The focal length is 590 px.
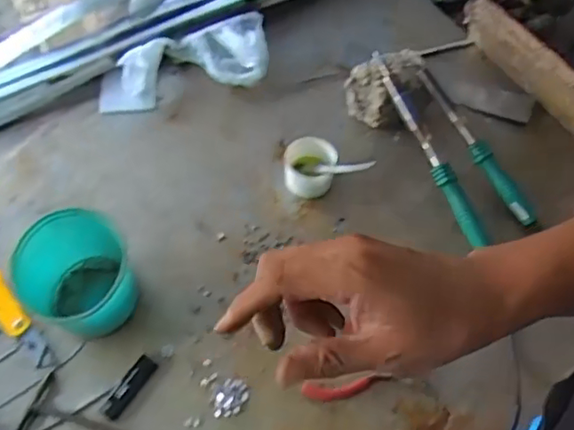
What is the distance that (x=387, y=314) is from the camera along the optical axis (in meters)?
0.32

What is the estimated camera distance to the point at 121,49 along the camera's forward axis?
0.89m

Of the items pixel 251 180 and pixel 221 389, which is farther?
pixel 251 180

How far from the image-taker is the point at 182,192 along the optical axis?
0.80 meters

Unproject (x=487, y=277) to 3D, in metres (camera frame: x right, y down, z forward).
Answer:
(0.117, 0.037, 0.342)

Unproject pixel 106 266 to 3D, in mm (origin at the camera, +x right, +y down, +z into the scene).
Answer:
(-224, 63, 725)

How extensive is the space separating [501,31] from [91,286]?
2.279 ft

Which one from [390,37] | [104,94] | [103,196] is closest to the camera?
[103,196]

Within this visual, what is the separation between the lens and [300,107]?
88.1 centimetres

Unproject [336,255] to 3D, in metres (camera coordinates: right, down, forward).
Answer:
(0.027, 0.022, 0.323)

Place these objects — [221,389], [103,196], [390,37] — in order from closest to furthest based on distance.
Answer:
[221,389] → [103,196] → [390,37]

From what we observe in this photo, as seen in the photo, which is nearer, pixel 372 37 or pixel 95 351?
pixel 95 351

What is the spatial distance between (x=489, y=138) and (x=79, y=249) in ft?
1.84

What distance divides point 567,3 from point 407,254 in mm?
2173

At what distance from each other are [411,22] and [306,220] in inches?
16.49

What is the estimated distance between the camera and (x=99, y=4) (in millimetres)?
906

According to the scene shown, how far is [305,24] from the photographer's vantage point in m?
0.91

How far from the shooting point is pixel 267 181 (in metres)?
0.82

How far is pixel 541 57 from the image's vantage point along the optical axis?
0.82 metres

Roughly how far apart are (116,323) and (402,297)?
479 mm

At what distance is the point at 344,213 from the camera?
80.8 cm

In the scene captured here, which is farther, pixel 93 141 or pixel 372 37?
pixel 372 37

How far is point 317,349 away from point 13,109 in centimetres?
72.4
